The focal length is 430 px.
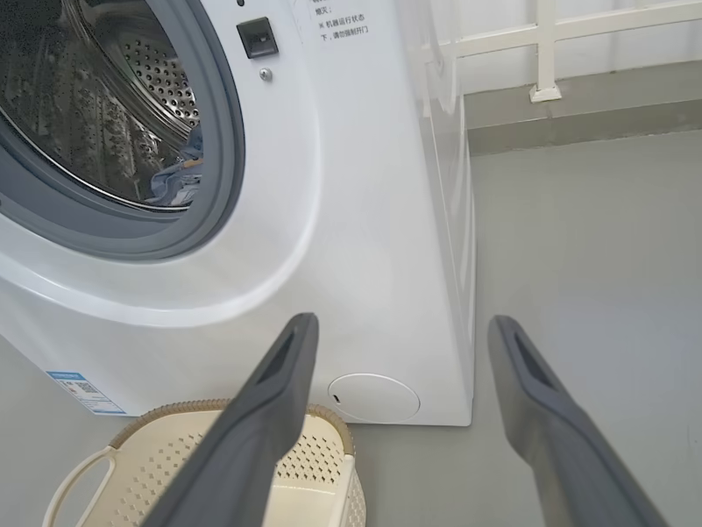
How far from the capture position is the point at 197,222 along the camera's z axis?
38.8 cm

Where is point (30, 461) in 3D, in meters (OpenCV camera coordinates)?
(-0.478, 0.296, 0.674)

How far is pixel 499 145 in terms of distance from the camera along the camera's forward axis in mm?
976

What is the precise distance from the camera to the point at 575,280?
0.631 metres

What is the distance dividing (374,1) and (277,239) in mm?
206

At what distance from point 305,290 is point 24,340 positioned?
0.410 metres

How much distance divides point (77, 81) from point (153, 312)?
0.369 metres

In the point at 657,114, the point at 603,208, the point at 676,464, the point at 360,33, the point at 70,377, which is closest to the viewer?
the point at 360,33

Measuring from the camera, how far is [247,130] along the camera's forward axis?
1.054ft

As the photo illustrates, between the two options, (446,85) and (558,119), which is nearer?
(446,85)

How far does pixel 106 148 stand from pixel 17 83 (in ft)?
0.422

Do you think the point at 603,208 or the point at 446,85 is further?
the point at 603,208

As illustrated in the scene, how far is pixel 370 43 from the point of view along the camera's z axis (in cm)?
24.6

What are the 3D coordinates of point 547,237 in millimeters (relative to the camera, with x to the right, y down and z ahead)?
(343, -45, 723)

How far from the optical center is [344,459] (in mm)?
370

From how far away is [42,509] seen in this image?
0.601 metres

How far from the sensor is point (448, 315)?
1.227 feet

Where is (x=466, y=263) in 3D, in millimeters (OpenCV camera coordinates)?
(138, 1, 503)

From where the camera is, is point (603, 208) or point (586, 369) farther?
point (603, 208)

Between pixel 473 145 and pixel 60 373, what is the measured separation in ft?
2.875

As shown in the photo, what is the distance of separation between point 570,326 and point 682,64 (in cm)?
87.1

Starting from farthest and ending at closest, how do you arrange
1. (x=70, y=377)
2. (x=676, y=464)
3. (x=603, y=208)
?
1. (x=603, y=208)
2. (x=70, y=377)
3. (x=676, y=464)

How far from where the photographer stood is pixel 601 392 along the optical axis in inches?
18.86
